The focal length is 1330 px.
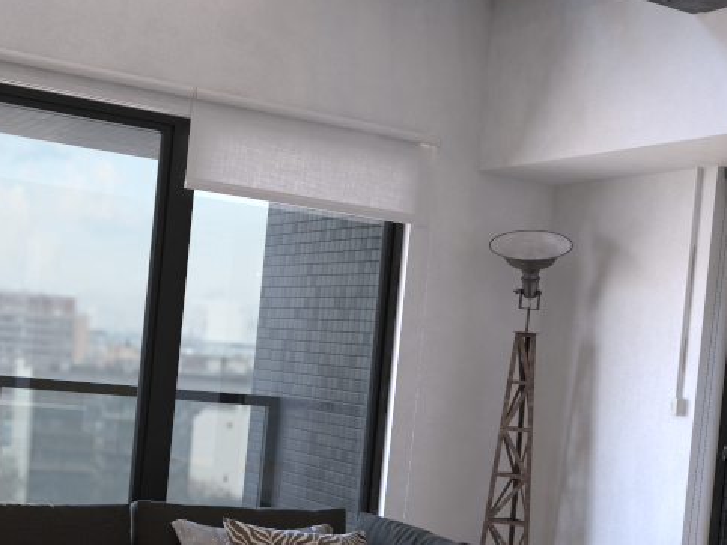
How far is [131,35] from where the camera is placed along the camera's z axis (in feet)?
15.9

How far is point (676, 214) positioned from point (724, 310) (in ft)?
1.36

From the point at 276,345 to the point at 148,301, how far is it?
1.77 ft

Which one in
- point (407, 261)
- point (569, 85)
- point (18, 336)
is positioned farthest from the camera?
point (407, 261)

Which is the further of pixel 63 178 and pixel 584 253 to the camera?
pixel 584 253

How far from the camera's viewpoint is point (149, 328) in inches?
193

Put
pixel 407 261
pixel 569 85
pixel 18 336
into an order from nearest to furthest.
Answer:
pixel 18 336 → pixel 569 85 → pixel 407 261

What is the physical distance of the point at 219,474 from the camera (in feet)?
16.6

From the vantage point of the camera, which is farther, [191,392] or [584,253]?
[584,253]

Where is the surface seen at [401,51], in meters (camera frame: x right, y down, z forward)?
(0.15, -0.86, 5.36)

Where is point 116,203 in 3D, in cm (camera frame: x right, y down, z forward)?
(-88, -24, 489)

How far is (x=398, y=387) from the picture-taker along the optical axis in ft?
17.5

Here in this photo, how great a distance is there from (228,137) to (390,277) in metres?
0.88

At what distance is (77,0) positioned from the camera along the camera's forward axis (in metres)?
4.75

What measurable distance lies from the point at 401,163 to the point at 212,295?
93 centimetres

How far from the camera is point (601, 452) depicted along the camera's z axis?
520 cm

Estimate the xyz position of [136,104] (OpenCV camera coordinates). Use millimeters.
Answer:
(-799, -586, 4833)

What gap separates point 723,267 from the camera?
484 cm

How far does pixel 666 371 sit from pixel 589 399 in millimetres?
463

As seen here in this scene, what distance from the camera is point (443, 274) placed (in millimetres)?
5431

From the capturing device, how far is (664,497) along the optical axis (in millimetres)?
4848

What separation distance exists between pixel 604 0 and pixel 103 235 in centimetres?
199

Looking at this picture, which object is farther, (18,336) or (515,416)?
(515,416)
